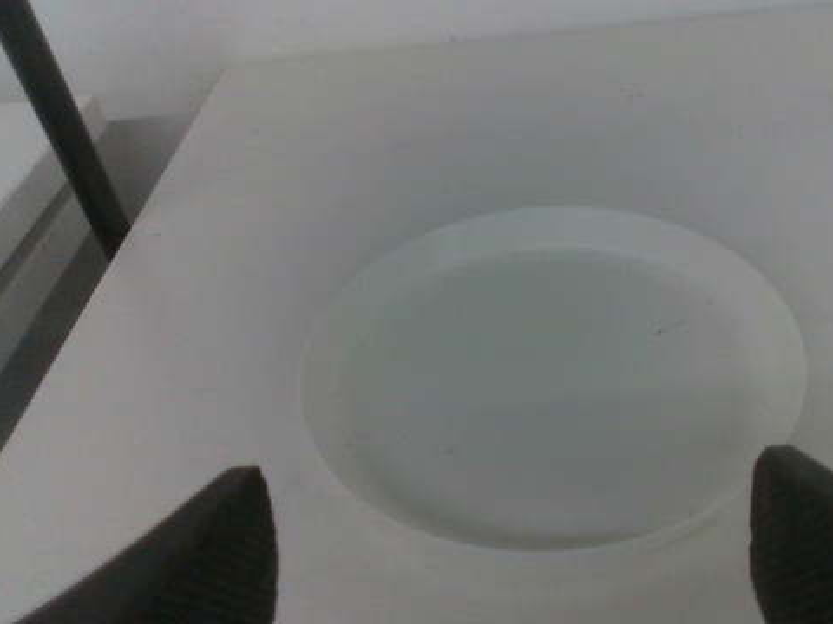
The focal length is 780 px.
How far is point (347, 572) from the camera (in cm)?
24.6
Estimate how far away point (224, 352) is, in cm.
34.0
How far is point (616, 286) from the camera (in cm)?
34.7
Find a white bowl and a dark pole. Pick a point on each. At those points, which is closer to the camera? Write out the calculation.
White bowl: at (557, 373), depth ≈ 30.7 cm
Dark pole: at (52, 122), depth ≈ 38.7 cm
Comparison: 30.7 < 38.7
Closer: white bowl
